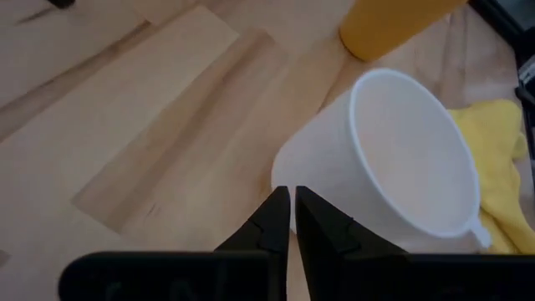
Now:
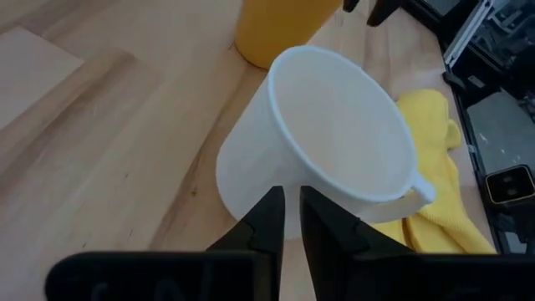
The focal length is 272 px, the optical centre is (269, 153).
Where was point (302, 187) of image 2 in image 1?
on the gripper
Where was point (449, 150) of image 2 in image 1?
[513, 160]
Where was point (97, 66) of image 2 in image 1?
[247, 41]
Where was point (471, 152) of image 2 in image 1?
[532, 167]
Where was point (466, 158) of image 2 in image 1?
[528, 172]
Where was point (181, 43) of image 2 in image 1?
[301, 30]
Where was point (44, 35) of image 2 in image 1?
[215, 13]
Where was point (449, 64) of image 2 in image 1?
[523, 80]
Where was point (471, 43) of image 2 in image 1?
out of view
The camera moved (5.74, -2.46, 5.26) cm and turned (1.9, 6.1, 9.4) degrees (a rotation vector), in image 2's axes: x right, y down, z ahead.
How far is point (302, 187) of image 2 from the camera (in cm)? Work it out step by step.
Same point in image 1: it moves with the camera, so can't triangulate
Depth by eye ≈ 10.2 cm
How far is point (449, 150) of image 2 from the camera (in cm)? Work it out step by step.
Same point in image 1: (513, 160)
Lens distortion: small
Without the rotation = (513, 160) rotated by (-1.9, -6.1, -9.4) degrees = (464, 134)
Parallax in y = 134 - 150 = -16 px
Pixels from centre = 134 - 153 = -19 px
Depth = (focal length * move down - pixels from centre * move ahead) / parallax = (272 * (-2.46) - (-19) * 5.26) / (-16) = (-669.12 - (-99.94)) / (-16) = -569.18 / (-16) = 35.6 cm
